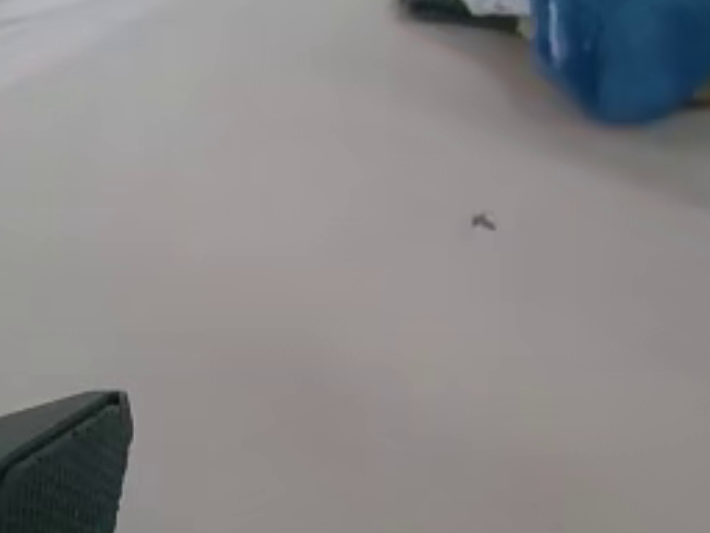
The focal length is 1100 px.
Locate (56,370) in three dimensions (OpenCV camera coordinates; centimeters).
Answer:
(-6.9, 2.5, 25.4)

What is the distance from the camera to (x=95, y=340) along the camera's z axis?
26.3 centimetres

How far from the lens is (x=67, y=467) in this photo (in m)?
0.09

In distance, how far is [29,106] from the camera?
0.37 metres

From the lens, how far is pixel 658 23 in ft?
1.13

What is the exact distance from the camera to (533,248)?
0.960 feet

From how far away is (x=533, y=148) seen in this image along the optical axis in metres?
0.34

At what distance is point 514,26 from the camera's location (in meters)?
0.41

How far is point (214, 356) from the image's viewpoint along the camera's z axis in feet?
0.84

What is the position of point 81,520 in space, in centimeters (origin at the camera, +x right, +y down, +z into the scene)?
(-2.3, 2.1, 9.0)

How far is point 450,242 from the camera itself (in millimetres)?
295
